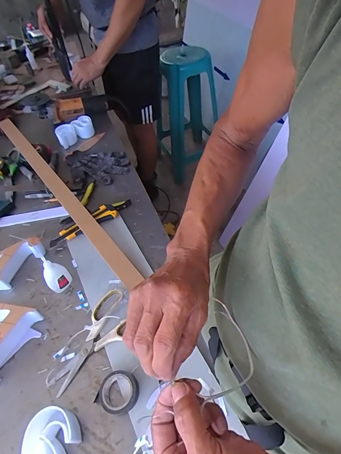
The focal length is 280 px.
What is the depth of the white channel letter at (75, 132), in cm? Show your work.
Endpoints: (58, 139), (92, 122)
Physical size ≈ 12.9 cm
Size in the image = √((92 - 58)² + (139 - 122)²) = 38 px
Distance = focal length · physical size / size in the image = 280 · 12.9 / 38 = 95.1 cm
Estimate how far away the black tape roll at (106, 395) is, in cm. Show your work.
Endpoints: (128, 372), (109, 413)
Physical size ≈ 7.1 cm
Size in the image = √((128 - 109)² + (413 - 372)²) = 45 px
Distance = focal length · physical size / size in the image = 280 · 7.1 / 45 = 44.2 cm
